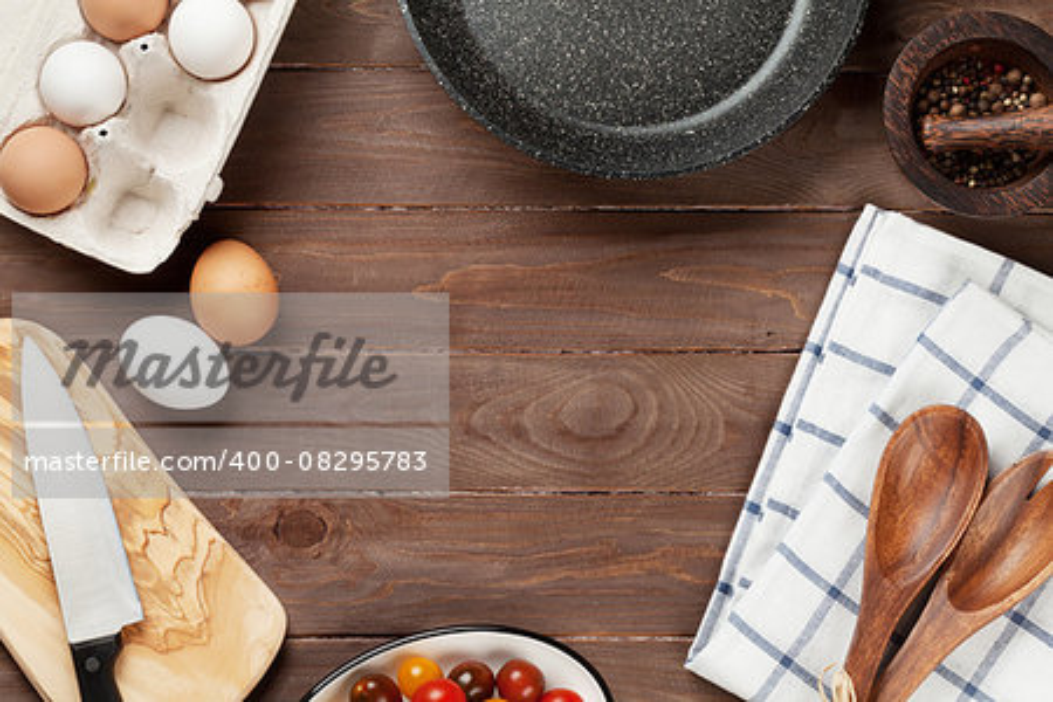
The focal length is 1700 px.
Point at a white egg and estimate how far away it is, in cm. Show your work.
Pixel: (174, 363)
Endpoints: (125, 333), (225, 394)
Span in pixels = sqrt((225 - 125)^2 + (394 - 333)^2) = 117 px
True span: about 5.8 cm
Depth = focal length * true span / span in pixels = 1700 * 5.8 / 117 = 84.3 cm
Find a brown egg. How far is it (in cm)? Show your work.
Pixel: (235, 293)
Endpoints: (221, 242), (246, 342)
Span in pixels = sqrt((246 - 221)^2 + (342 - 242)^2) = 103 px
True span: about 5.0 cm
Depth = focal length * true span / span in pixels = 1700 * 5.0 / 103 = 82.5 cm
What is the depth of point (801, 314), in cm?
85.8
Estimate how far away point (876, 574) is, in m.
0.80
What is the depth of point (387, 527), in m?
0.86
